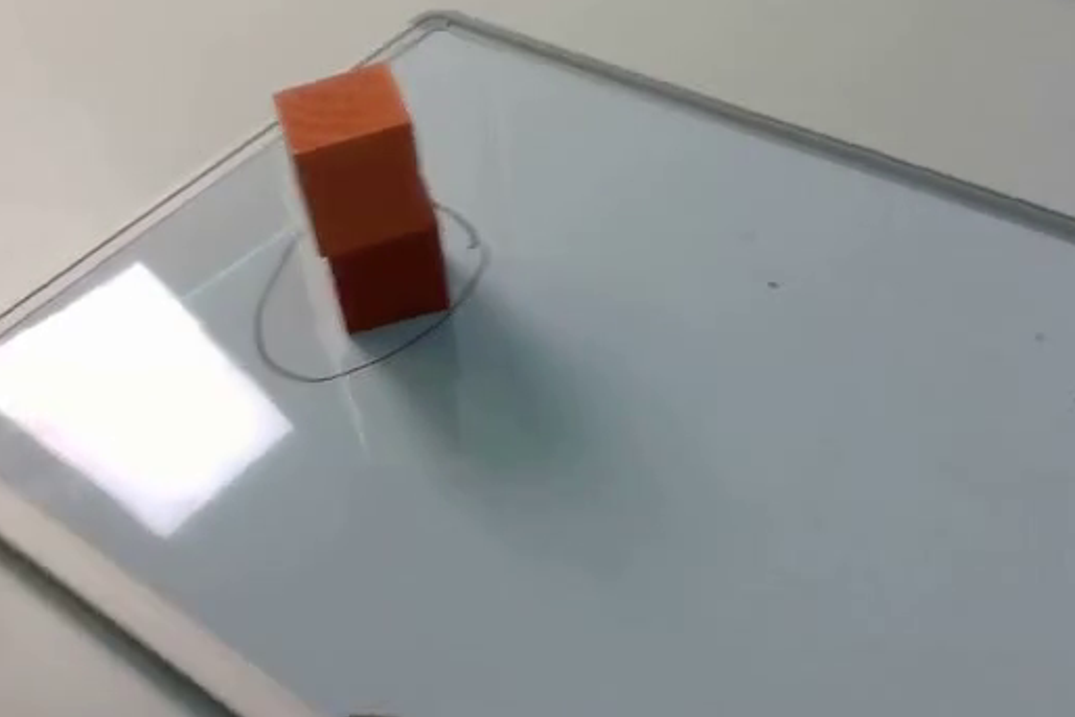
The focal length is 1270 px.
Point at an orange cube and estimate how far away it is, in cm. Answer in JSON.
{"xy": [348, 141], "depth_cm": 49.5}
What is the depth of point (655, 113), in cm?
66.6
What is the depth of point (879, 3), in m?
0.723
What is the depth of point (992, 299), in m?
0.542
